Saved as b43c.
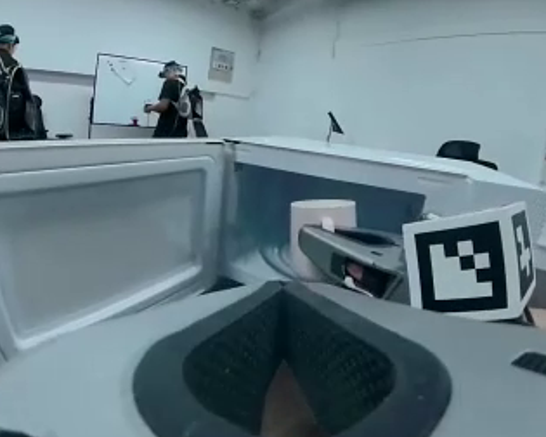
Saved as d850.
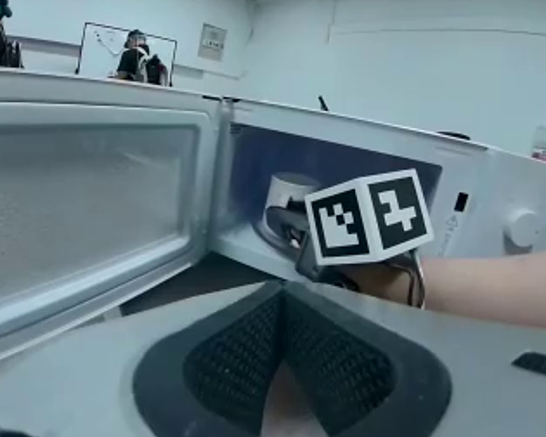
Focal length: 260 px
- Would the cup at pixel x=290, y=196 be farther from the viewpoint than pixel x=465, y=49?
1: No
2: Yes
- 1
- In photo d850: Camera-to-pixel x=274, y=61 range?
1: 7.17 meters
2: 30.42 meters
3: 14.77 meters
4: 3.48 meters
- 4
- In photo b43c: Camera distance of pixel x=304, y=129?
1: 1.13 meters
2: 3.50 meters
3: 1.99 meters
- 2
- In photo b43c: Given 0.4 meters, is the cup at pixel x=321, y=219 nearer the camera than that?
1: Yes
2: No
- 1
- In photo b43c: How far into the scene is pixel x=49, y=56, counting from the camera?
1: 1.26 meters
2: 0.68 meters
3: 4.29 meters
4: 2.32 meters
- 4
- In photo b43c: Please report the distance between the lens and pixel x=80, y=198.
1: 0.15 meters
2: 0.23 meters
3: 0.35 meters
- 2
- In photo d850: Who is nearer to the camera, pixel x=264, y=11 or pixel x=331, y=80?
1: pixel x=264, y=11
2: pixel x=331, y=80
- 2
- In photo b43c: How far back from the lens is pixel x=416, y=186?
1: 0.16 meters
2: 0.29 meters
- 2
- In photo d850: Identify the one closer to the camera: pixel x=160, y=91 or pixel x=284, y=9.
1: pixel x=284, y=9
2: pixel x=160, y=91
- 2
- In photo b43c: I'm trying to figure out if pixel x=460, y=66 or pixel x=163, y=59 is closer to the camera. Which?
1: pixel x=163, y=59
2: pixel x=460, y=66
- 2
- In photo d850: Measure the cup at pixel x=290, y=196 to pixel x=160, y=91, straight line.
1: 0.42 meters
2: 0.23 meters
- 2
